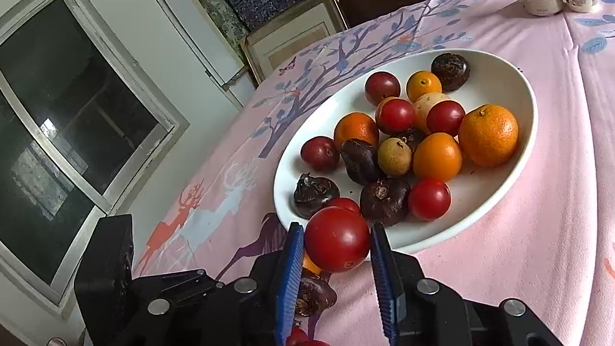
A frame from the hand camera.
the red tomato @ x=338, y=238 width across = 1.1 inches.
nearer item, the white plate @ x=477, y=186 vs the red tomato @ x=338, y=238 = The red tomato.
